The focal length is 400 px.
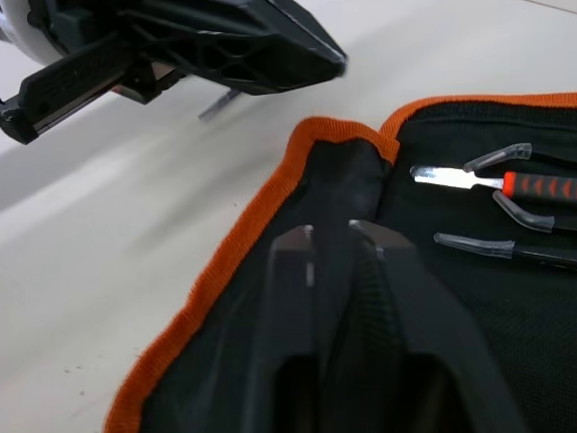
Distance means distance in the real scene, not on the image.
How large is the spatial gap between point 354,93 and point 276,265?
166mm

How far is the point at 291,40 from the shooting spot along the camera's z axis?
0.116 meters

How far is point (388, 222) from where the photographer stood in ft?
0.505

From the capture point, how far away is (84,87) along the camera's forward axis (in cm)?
13.3

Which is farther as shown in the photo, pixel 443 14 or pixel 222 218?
pixel 443 14

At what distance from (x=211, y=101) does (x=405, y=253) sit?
196 millimetres

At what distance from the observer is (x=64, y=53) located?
0.146 metres

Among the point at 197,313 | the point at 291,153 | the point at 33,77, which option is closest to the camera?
the point at 33,77

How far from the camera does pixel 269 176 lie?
190 mm

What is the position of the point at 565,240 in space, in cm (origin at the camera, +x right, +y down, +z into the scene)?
(9.4, 0.8, 13.1)

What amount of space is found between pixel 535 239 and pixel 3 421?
0.193 m

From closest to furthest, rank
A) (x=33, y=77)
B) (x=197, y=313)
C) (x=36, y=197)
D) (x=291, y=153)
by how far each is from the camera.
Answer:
(x=33, y=77), (x=197, y=313), (x=291, y=153), (x=36, y=197)

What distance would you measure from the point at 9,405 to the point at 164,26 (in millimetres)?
142

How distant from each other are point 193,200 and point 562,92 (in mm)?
179

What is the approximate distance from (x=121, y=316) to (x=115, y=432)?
43 mm

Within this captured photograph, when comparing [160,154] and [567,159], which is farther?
[160,154]

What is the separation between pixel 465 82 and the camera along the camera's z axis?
0.199 metres

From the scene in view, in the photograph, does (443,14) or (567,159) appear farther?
(443,14)

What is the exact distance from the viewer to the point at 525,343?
0.114 metres

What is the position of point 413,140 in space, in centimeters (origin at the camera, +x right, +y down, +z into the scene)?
(5.5, -3.4, 17.3)

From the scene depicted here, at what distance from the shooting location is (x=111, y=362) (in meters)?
0.143

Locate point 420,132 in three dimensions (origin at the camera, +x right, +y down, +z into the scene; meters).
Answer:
(0.059, -0.038, 0.175)

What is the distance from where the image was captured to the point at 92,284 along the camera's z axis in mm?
171
